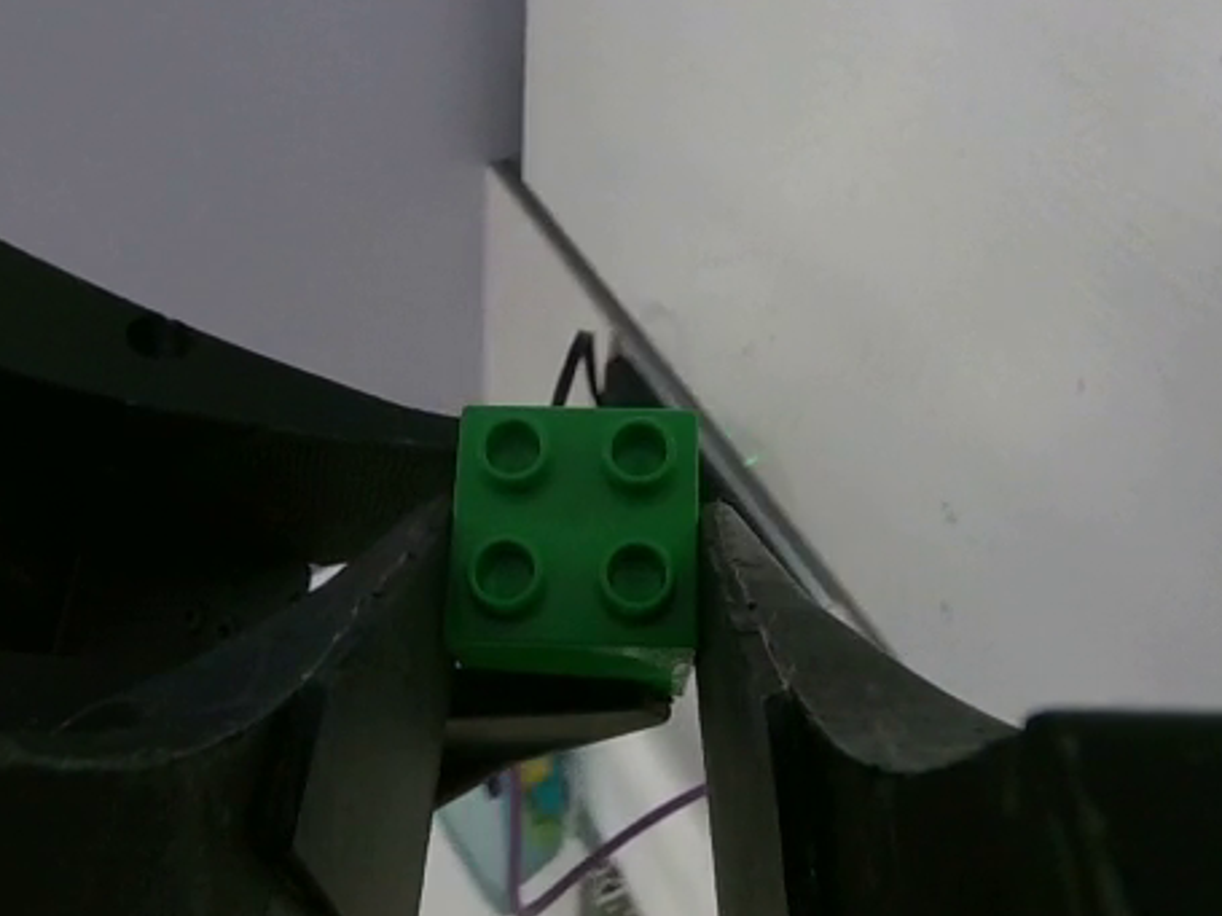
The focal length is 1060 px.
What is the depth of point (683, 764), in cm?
67.1
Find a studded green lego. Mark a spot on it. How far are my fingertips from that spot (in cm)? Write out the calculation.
Where the fingertips would meet: at (580, 519), depth ≈ 14.9 cm
Studded green lego: at (576, 500), depth ≈ 13.6 cm
Ahead = object depth - fingertip depth = 13.6 - 14.9 = -1.3 cm
Right of the fingertips ≈ 0.0 cm
Down from the fingertips ≈ -0.4 cm
Straight-line distance = √(ahead² + right² + down²) = √((-1.3)² + 0.0² + (-0.4)²) = 1.4 cm
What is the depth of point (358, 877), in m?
0.088
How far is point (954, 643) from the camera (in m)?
0.388
